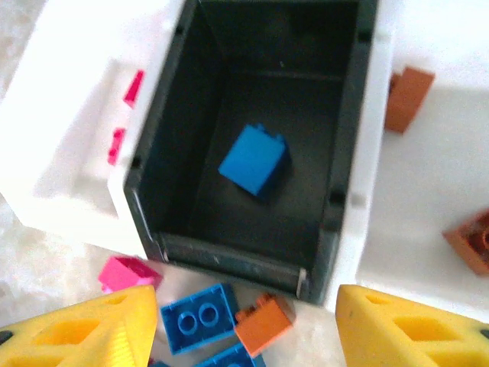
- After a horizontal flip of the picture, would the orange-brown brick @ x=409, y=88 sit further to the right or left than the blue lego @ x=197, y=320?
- left
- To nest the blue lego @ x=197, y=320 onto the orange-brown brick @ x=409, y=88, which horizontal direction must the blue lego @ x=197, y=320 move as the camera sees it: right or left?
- right
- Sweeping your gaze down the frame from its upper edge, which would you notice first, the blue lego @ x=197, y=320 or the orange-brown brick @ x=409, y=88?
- the orange-brown brick
